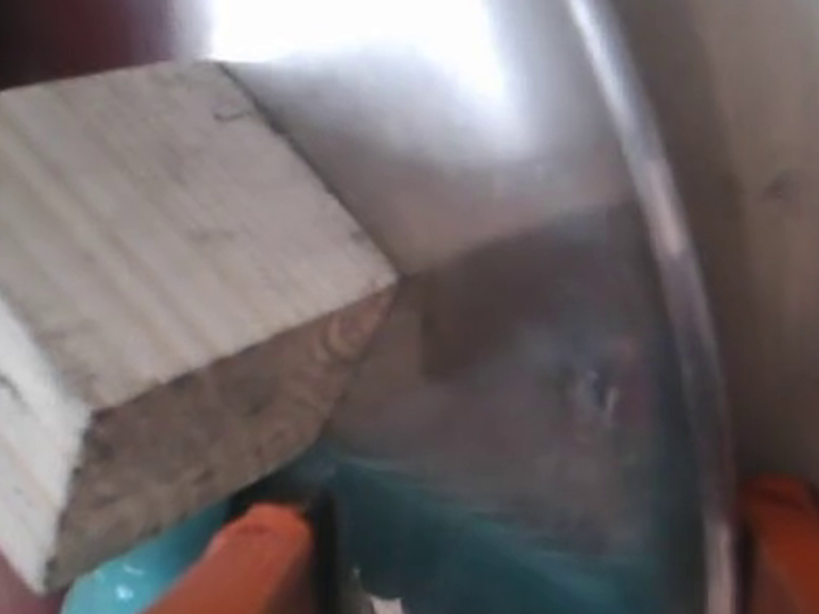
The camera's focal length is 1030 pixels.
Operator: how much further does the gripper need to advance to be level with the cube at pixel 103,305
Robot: 0.8 inches
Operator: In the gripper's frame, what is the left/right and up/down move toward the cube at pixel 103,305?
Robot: 2.1 inches left and 0.9 inches up
